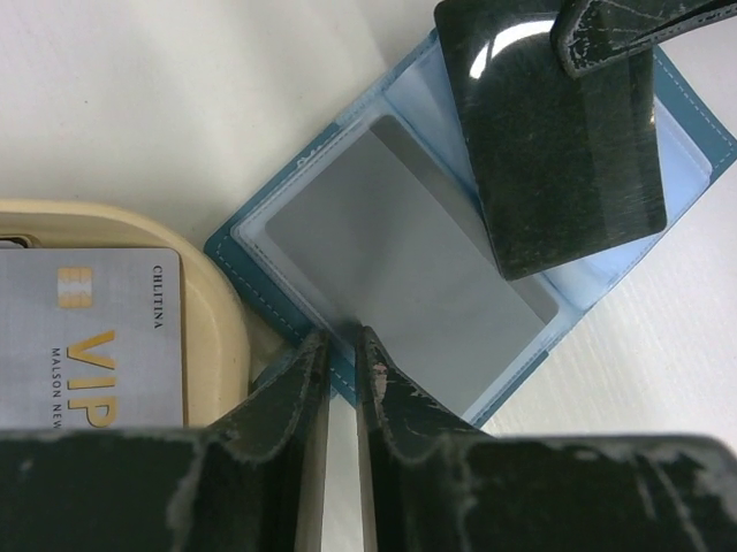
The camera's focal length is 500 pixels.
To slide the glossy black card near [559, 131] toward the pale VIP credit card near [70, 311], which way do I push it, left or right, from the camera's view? left
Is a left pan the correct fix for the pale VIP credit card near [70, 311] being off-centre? yes
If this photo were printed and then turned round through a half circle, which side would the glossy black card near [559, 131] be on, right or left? left
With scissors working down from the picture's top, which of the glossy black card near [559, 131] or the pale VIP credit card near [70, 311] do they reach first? the glossy black card
